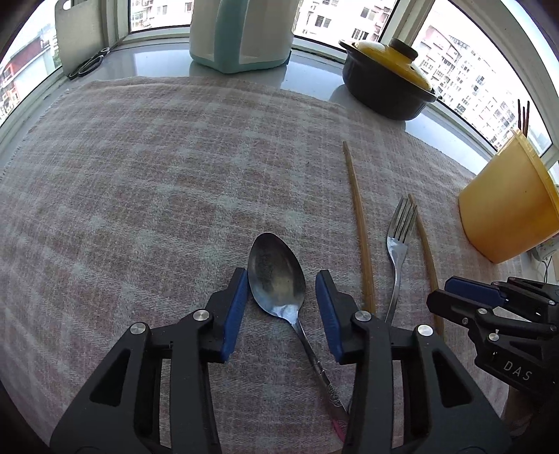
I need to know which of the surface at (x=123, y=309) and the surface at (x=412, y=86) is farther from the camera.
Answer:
Of the surface at (x=123, y=309) and the surface at (x=412, y=86), the one farther from the camera is the surface at (x=412, y=86).
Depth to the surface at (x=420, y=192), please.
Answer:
From the lens, the surface at (x=420, y=192) is about 203 mm away.
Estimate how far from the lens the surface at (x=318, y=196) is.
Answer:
The surface at (x=318, y=196) sits 167 mm from the camera.
